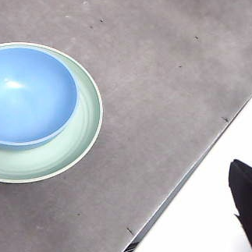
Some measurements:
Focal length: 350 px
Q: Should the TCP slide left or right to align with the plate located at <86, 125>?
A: left
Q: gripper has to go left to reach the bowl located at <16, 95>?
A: yes
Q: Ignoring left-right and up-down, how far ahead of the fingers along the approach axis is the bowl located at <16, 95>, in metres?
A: ~0.328 m
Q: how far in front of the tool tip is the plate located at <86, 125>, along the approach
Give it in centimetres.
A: ~29.8 cm
